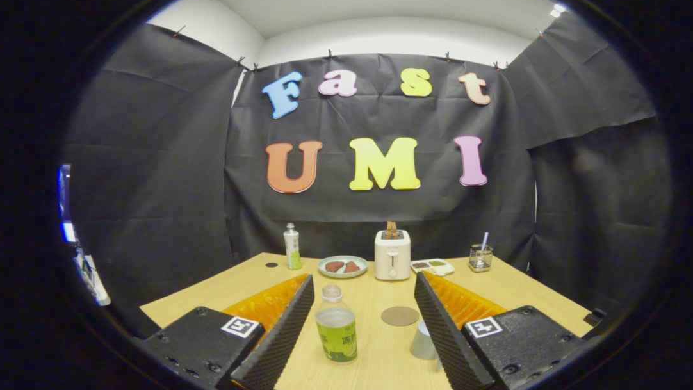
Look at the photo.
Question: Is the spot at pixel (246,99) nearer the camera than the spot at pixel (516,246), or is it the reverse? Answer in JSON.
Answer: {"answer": "spot at pixel (516,246)"}

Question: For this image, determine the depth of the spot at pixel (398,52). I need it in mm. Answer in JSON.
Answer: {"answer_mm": 1028}

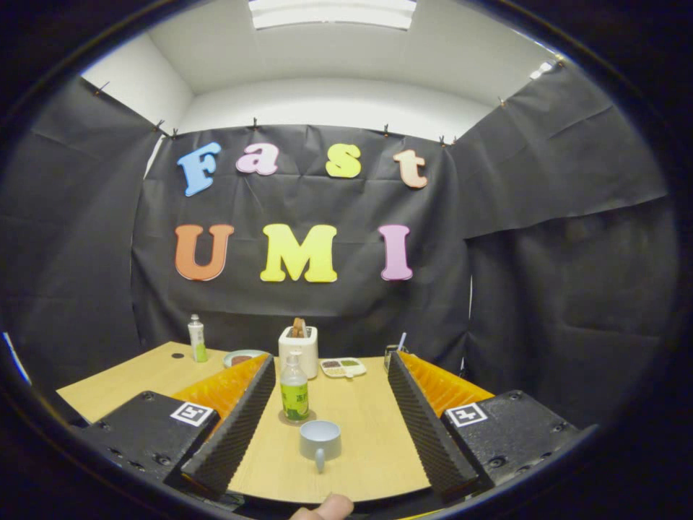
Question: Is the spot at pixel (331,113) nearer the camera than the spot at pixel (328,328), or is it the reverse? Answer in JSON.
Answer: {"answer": "spot at pixel (328,328)"}

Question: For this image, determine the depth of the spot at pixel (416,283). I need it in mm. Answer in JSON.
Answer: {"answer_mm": 1137}

